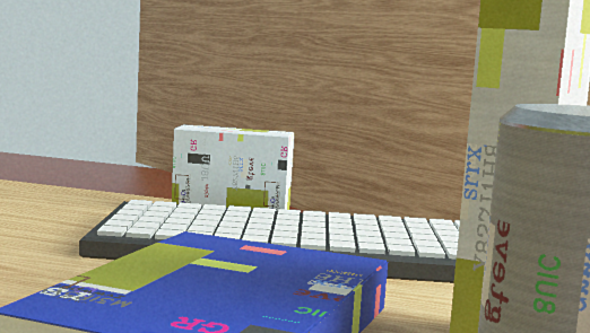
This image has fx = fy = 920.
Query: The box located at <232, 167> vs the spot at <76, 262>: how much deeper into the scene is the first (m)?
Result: 0.150
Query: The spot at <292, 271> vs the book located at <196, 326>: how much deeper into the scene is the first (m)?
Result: 0.098
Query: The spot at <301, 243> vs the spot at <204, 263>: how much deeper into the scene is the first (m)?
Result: 0.108
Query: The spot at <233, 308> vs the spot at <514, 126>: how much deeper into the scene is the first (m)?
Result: 0.146
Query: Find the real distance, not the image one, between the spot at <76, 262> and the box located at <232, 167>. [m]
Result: 0.184
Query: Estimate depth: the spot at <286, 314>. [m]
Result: 0.408
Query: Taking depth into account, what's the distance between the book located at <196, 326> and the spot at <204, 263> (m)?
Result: 0.104
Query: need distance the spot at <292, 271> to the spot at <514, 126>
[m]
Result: 0.235
